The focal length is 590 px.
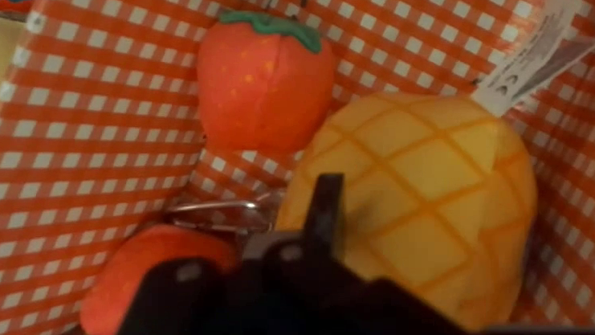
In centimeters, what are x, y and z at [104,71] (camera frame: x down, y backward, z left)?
(-3.0, -18.8, 5.8)

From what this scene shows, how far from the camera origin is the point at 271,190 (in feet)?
0.86

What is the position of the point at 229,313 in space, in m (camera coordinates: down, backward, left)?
(0.027, -0.117, 0.012)

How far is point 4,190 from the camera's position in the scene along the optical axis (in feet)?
0.59

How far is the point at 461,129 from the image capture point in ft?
0.53

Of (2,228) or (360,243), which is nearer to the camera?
(360,243)

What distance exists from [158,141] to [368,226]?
11.0 centimetres

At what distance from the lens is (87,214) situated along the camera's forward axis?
0.722 ft

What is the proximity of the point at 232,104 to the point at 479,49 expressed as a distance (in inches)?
3.98

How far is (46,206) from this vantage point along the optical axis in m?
0.20

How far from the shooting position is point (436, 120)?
0.16m

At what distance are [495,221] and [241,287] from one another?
0.07 m

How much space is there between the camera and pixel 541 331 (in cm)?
9.5

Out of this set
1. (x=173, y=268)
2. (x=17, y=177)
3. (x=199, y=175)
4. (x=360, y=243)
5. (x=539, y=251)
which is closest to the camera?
(x=173, y=268)

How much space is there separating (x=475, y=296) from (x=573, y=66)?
0.386ft

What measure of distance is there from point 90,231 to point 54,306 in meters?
0.03

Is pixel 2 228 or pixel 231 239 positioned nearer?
pixel 2 228

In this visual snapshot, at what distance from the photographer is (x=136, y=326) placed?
0.10m

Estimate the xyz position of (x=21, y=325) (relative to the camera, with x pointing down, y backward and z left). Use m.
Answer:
(0.053, -0.222, 0.092)

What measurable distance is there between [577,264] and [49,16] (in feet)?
0.54

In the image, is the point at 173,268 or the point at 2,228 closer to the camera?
the point at 173,268

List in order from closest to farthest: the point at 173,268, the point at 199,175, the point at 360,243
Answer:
1. the point at 173,268
2. the point at 360,243
3. the point at 199,175

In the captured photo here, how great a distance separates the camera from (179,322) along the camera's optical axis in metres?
0.10
